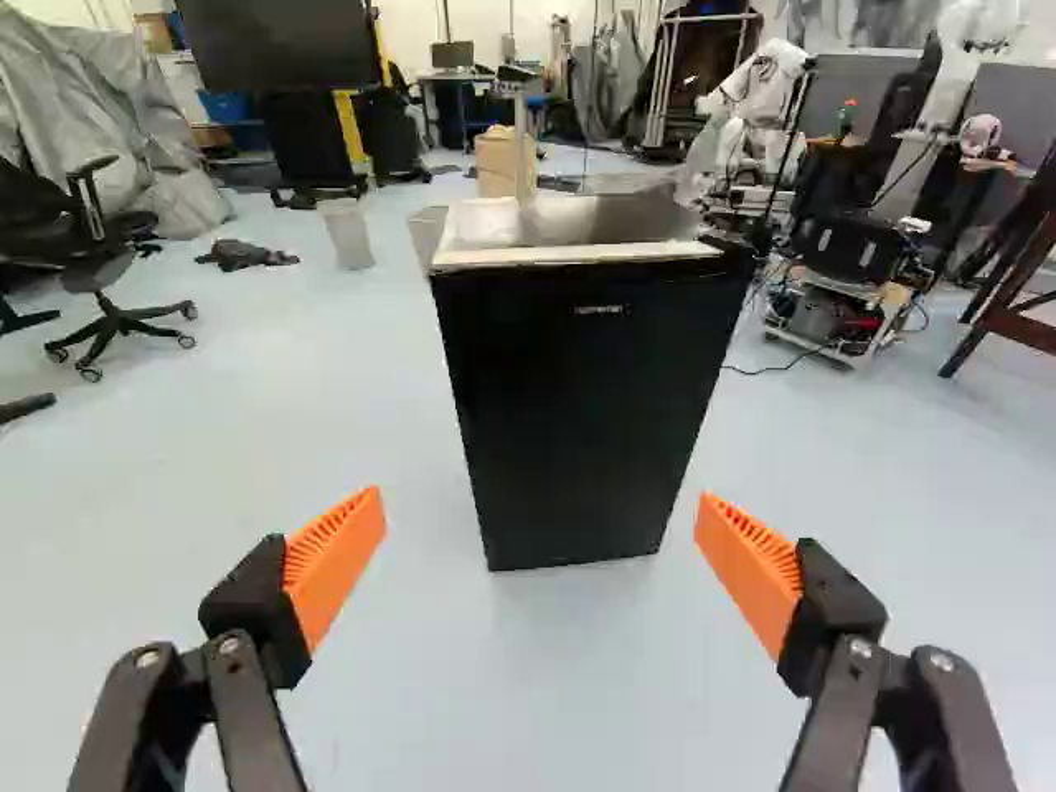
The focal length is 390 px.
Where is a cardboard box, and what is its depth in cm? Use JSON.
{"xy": [504, 164], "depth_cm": 344.6}
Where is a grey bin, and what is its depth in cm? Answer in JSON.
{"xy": [348, 233], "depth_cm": 249.8}
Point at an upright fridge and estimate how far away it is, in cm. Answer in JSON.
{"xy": [588, 406], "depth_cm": 69.9}
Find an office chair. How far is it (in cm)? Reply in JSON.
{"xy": [104, 279], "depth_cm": 161.0}
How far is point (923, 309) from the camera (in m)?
2.178
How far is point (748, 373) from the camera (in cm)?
172.3
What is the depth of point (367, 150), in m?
4.679
